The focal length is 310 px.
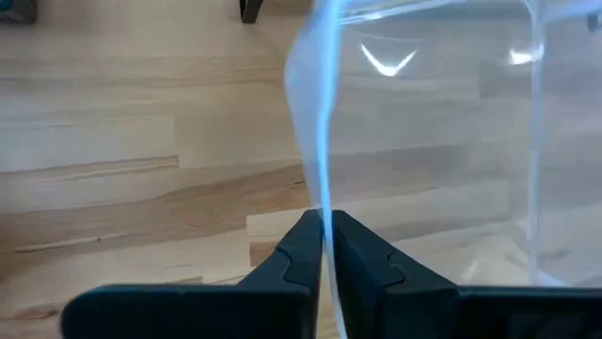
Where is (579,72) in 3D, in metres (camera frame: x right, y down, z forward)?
(0.321, -0.115, 0.350)

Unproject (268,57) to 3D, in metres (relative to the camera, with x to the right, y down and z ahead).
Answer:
(-0.029, -0.097, 0.257)

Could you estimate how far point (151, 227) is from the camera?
0.789ft

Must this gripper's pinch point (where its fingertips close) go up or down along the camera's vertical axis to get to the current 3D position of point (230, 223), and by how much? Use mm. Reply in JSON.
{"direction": "down", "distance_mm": 24}

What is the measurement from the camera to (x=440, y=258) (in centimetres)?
31.2

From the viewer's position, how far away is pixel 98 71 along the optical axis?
0.225 m

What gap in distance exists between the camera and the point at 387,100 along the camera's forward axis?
28.7cm

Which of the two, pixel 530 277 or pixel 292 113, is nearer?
pixel 292 113

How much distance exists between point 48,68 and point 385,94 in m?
0.270

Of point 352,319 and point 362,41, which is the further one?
point 362,41

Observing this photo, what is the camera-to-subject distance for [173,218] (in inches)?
9.62

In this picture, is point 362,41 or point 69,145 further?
point 362,41

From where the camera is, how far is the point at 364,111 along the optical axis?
0.282m

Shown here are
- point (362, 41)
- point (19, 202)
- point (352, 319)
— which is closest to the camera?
point (352, 319)

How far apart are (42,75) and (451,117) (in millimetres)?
349

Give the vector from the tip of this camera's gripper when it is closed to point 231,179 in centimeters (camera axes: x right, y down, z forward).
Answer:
(-7.0, -1.3, 14.5)

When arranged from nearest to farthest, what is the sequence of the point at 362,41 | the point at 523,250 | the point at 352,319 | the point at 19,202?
1. the point at 352,319
2. the point at 19,202
3. the point at 362,41
4. the point at 523,250

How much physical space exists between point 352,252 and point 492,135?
12.40 inches

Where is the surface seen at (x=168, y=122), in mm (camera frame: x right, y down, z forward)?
(-106, -39, 240)

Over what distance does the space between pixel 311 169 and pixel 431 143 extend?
0.415 ft

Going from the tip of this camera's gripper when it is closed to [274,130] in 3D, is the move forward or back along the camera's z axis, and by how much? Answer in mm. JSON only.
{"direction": "forward", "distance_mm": 152}

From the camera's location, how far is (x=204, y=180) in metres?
0.249

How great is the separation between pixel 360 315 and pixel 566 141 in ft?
1.343

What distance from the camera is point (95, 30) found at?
0.733 feet

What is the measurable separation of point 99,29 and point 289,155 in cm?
17.2

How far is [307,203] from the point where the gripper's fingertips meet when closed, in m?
0.163

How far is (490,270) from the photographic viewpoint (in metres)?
0.330
